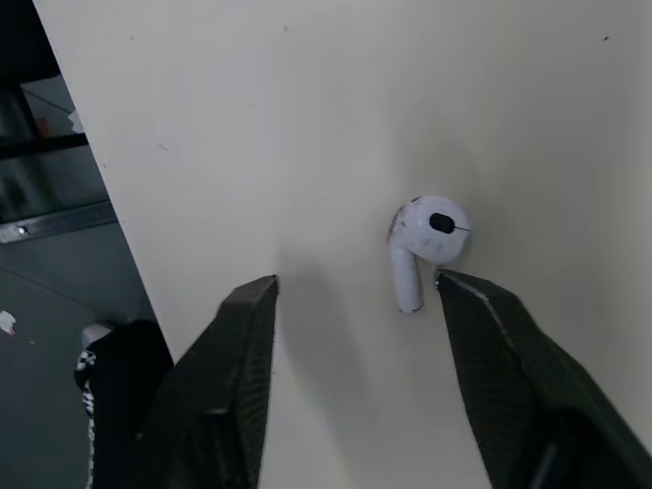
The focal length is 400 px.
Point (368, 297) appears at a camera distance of 0.108m.
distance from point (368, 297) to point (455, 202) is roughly 0.034m
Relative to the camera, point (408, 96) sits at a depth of 0.092m.
